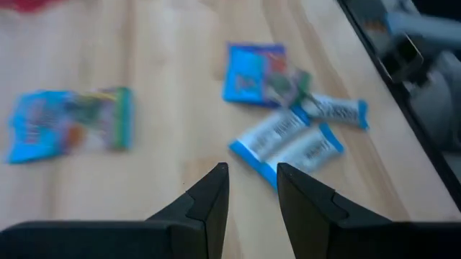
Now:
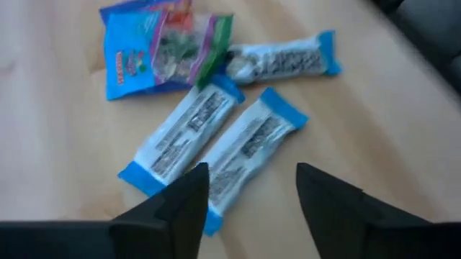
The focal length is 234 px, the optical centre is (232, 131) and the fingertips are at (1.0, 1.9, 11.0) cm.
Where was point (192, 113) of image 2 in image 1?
[278, 123]
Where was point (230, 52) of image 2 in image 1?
[305, 94]
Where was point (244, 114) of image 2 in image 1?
[309, 134]
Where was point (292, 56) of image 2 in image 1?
[341, 109]
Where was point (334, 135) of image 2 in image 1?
[358, 164]
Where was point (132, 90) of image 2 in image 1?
[244, 99]
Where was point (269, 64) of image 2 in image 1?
[327, 109]
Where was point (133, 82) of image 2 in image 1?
[246, 94]
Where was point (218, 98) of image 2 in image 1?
[295, 119]
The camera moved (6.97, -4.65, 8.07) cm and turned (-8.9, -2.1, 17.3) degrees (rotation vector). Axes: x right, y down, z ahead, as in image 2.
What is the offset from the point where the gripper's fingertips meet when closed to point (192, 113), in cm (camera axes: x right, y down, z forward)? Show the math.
Match in image 1: (278, 123)
Lens distortion: small
Without the rotation = (278, 123) rotated by (8.9, 2.1, -17.3) degrees = (278, 71)
Parallax in x = 278 - 192 = 86 px
Pixels from centre = 278 - 232 = 46 px
Depth = (focal length * move right - pixels from centre * move ahead) / parallax = (234 * 6.97 - 46 * 8.07) / 86 = (1630.98 - 371.22) / 86 = 1259.76 / 86 = 14.6 cm
Right of the camera = (x - centre x) * depth / focal length = (192 - 232) * 14.6 / 234 = -2.5 cm
Down from the camera = (y - centre y) * depth / focal length = (113 - 131) * 14.6 / 234 = -1.1 cm
From the fingertips = (right, down, depth) - fingertips = (-2.5, -1.1, 14.6) - (1.0, 1.9, 11.0) = (-3.5, -3.0, 3.6) cm
Would the fingertips close on that exact spot? no
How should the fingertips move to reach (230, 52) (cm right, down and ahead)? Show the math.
Match in image 1: (305, 94)
Lens distortion: small
Without the rotation = (305, 94) rotated by (8.9, 2.1, -17.3) degrees = (297, 32)
Parallax in x = 297 - 230 = 67 px
Pixels from centre = 297 - 232 = 65 px
Depth = (focal length * move right - pixels from centre * move ahead) / parallax = (234 * 6.97 - 65 * 8.07) / 67 = (1630.98 - 524.55) / 67 = 1106.43 / 67 = 16.5 cm
Right of the camera = (x - centre x) * depth / focal length = (230 - 232) * 16.5 / 234 = -0.1 cm
Down from the camera = (y - centre y) * depth / focal length = (52 - 131) * 16.5 / 234 = -5.6 cm
From the fingertips = (right, down, depth) - fingertips = (-0.1, -5.6, 16.5) - (1.0, 1.9, 11.0) = (-1.1, -7.5, 5.5) cm
Would the fingertips close on that exact spot? no
